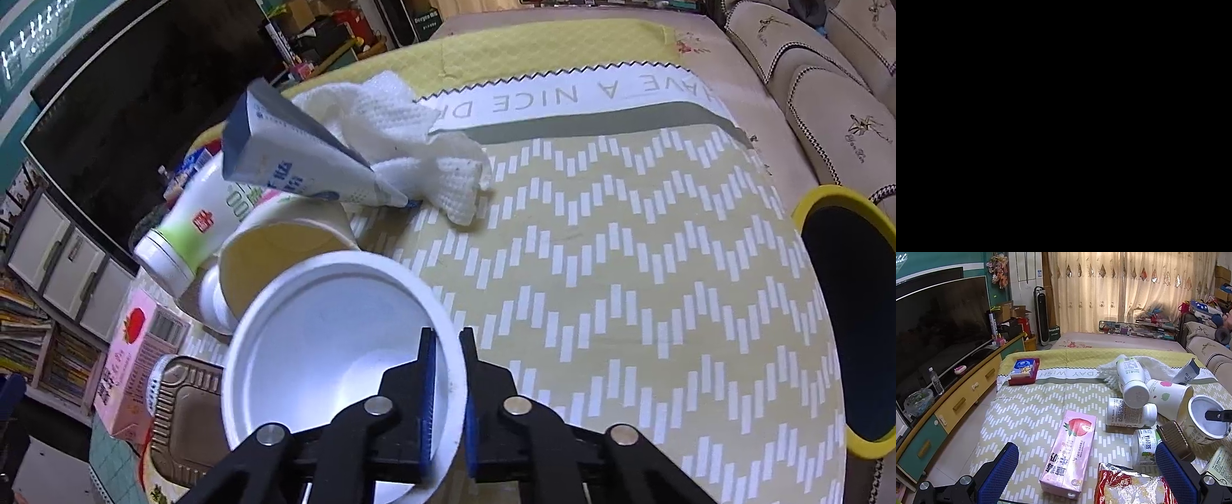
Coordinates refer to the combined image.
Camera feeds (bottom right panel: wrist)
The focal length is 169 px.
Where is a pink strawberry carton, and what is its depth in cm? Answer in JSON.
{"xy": [1071, 451], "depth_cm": 20.5}
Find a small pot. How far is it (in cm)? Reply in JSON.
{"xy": [1144, 447], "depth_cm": 19.8}
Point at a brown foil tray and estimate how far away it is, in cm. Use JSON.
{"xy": [1175, 441], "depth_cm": 18.8}
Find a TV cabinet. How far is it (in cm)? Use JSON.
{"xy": [957, 404], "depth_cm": 111.3}
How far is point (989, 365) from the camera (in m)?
1.447
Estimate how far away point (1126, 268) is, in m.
2.029
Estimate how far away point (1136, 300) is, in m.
2.371
